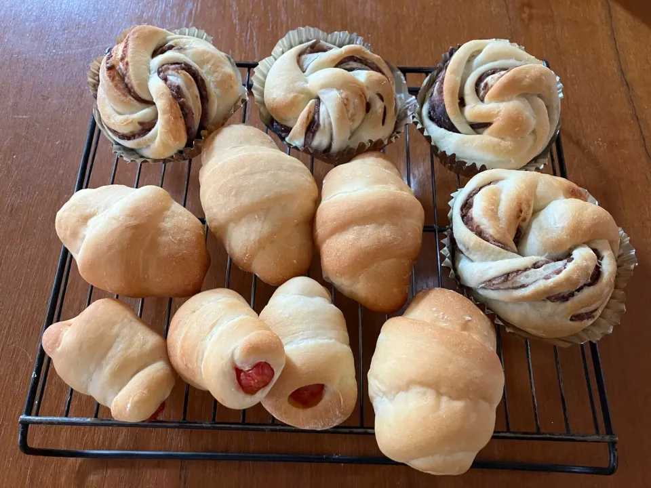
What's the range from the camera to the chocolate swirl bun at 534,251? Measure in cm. It's roughly 35.5 centimeters from the lens.
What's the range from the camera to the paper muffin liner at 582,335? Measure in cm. It's roughly 37.6 centimeters from the lens.
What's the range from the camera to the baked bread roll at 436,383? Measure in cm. It's roughly 31.8 centimeters from the lens.
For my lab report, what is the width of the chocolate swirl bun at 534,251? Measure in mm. About 102 millimeters, judging by the image.
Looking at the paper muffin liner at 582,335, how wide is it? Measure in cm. Looks like 10.9 centimeters.
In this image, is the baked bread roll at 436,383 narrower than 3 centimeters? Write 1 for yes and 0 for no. 0
